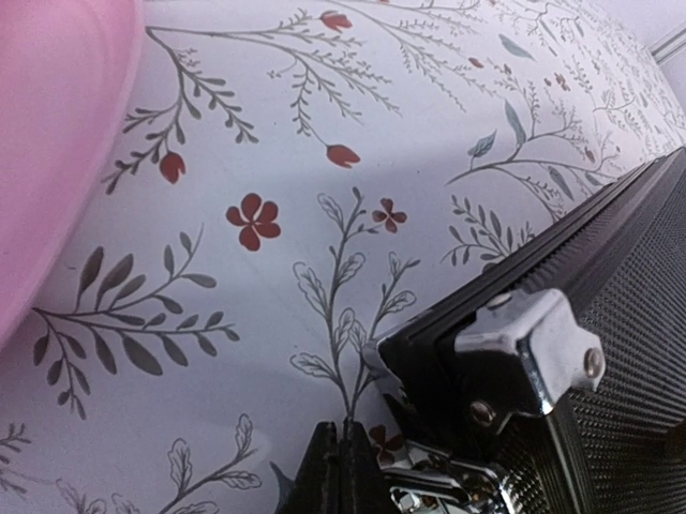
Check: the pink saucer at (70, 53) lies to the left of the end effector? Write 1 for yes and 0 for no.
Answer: 1
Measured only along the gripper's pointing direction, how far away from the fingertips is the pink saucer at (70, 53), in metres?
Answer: approximately 0.050 metres
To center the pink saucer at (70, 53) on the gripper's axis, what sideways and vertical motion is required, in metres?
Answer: 0.095 metres left, 0.111 metres up
